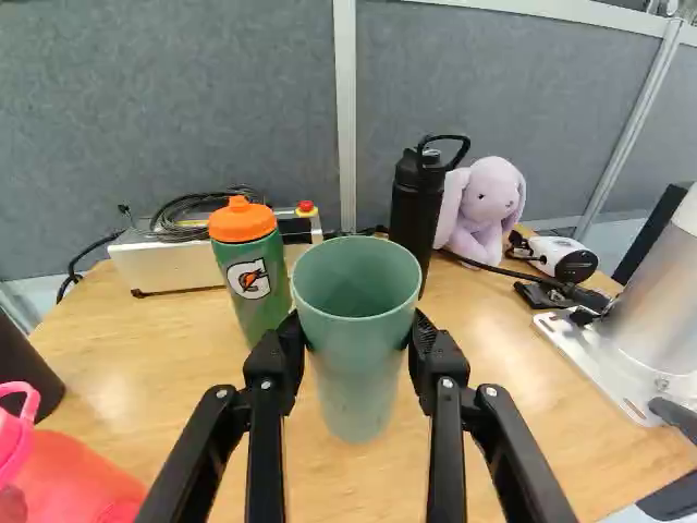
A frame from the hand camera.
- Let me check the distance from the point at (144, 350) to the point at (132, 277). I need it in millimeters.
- About 141 mm.
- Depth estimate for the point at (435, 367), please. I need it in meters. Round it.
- About 0.13 m.
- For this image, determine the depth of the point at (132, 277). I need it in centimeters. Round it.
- About 43 cm.
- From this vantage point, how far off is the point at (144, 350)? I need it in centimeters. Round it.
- About 37 cm.
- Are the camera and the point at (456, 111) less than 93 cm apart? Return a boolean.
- True
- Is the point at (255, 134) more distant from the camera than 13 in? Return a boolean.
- True
